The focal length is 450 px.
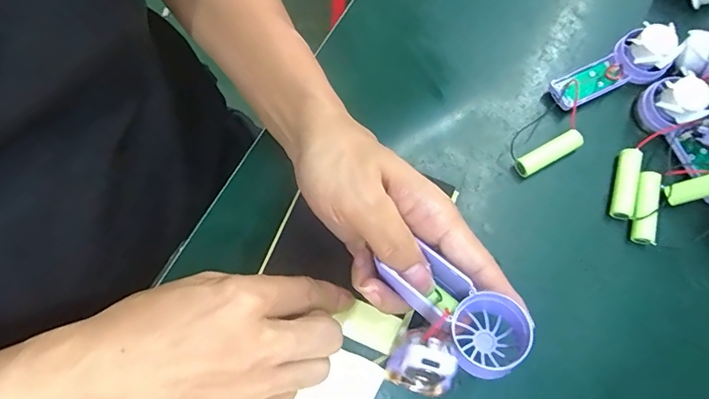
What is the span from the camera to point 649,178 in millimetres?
316

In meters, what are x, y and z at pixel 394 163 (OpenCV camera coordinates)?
(0.022, -0.020, 0.248)

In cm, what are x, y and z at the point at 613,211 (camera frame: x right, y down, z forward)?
(18.3, 0.8, 31.4)

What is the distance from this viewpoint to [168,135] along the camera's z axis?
1.159ft

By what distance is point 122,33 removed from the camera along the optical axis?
10.35 inches

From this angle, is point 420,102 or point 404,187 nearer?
point 404,187

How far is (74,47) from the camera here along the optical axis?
239 millimetres

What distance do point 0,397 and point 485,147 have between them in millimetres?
323

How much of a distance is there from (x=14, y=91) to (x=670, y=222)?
1.354 ft

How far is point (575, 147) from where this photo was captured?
1.076 feet

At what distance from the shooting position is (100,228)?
308 millimetres

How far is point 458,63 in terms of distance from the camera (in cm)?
36.0

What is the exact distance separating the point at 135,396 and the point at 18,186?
0.480 ft

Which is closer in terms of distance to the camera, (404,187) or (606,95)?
(404,187)

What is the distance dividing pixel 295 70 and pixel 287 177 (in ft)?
0.271

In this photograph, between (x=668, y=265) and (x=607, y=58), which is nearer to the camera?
(x=668, y=265)

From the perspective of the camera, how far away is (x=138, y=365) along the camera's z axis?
21.8cm

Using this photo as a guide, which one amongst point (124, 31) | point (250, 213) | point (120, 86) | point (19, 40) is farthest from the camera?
point (250, 213)

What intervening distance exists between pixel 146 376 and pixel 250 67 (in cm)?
20.0

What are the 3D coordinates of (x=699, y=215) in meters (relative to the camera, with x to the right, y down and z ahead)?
(0.242, 0.011, 0.313)

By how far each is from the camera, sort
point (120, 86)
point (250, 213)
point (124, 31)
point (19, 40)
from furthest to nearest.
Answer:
point (250, 213)
point (120, 86)
point (124, 31)
point (19, 40)

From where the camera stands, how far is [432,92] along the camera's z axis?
34.9 centimetres

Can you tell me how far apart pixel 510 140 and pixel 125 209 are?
29.0 centimetres
